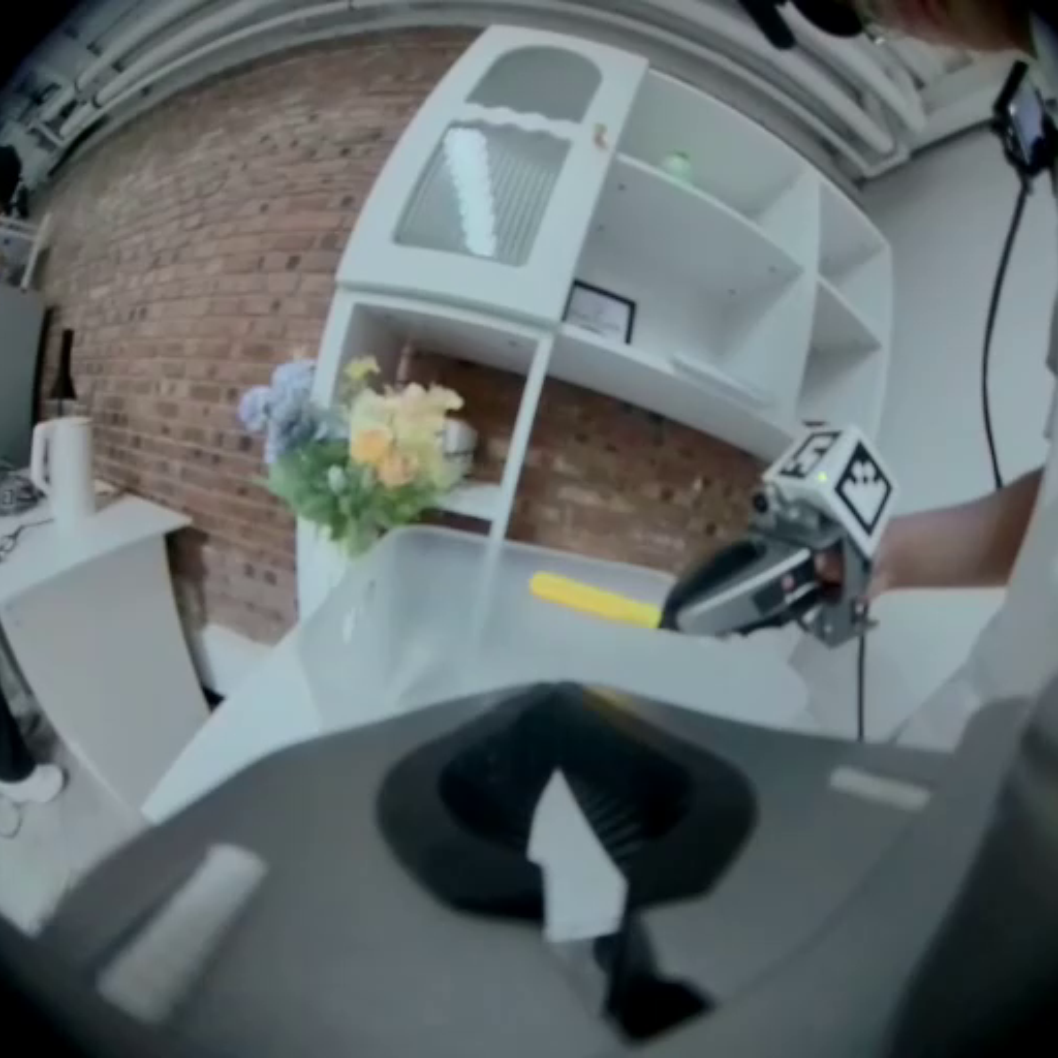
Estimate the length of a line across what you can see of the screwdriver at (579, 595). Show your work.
Real size ≈ 9.8 cm
Opposite edges: (530, 581), (660, 620)
Size in the image = sqrt((660 - 530)^2 + (620 - 581)^2) = 136 px
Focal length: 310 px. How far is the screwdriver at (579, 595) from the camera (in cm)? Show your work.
Distance = focal length * real size / size in the image = 310 * 9.8 / 136 = 22.3 cm
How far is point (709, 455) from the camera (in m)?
0.762
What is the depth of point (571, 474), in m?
0.728
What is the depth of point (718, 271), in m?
0.493
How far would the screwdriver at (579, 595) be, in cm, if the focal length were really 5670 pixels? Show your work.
Distance = focal length * real size / size in the image = 5670 * 9.8 / 136 = 408.6 cm
